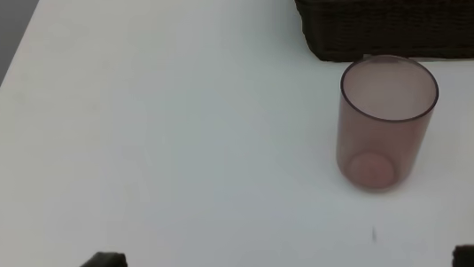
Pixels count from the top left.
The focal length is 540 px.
**Were the translucent pink cup located at (389, 91) exchanged with an item placed at the very middle of the picture, in which direction, left or right, would the translucent pink cup located at (389, 91) be carried?**
Left.

**Cutting the print down the middle and keeping only the left piece, would you still have most of the translucent pink cup located at (389, 91)?**
No.

